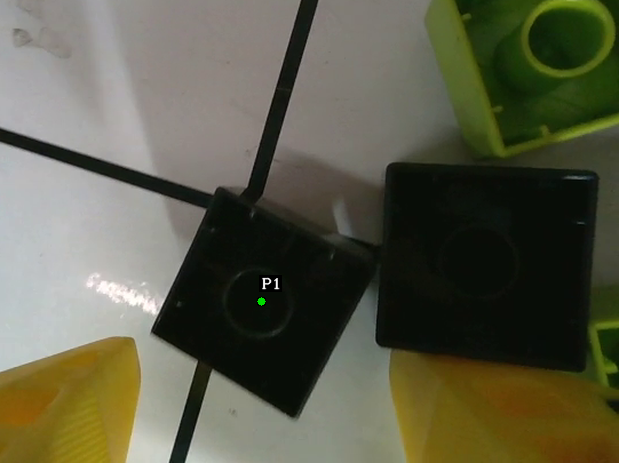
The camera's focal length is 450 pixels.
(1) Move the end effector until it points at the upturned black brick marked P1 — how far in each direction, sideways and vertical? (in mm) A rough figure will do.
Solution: Left by 0 millimeters, up by 17 millimeters.
